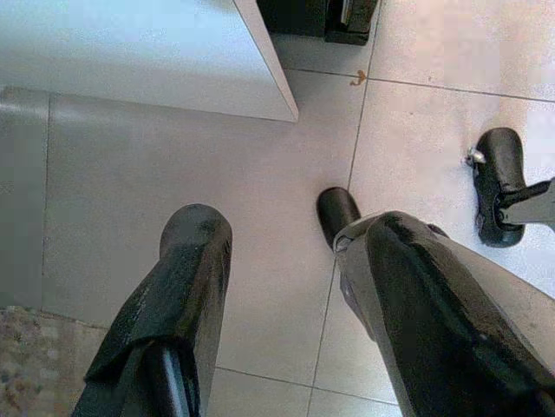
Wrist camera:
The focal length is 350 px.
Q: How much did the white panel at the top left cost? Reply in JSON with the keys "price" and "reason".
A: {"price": null, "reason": "I can't tell what it cost from a photo."}
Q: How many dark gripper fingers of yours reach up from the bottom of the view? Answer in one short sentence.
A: Two dark gripper fingers reach up from the bottom.
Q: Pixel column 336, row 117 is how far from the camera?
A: 60.6 cm.
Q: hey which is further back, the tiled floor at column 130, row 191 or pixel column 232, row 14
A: The tiled floor at column 130, row 191.
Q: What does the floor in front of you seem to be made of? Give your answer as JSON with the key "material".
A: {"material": "ceramic or stone tile"}
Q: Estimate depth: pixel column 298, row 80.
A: 60.4 cm.
